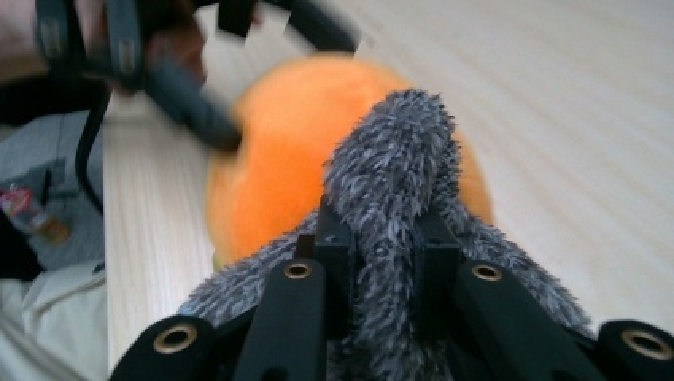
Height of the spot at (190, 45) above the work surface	90 millimeters
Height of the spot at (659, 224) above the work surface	0 millimeters
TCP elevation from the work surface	86 millimeters
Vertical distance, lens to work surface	177 millimeters
